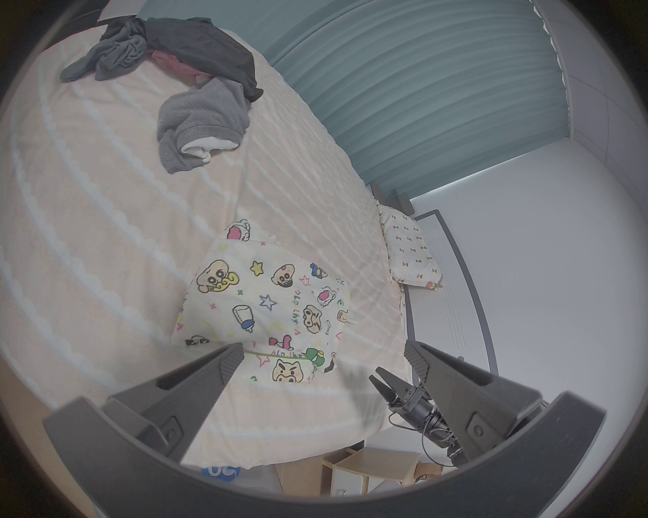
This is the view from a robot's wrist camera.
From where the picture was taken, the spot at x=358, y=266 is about 63 cm away.
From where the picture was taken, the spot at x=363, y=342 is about 49 cm away.
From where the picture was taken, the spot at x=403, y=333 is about 83 cm away.
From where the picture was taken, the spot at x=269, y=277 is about 26 cm away.
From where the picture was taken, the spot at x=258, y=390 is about 21 cm away.
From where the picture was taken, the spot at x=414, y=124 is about 109 cm away.
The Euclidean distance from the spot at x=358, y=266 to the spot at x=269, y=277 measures 43 cm.
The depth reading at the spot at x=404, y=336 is 84 cm.
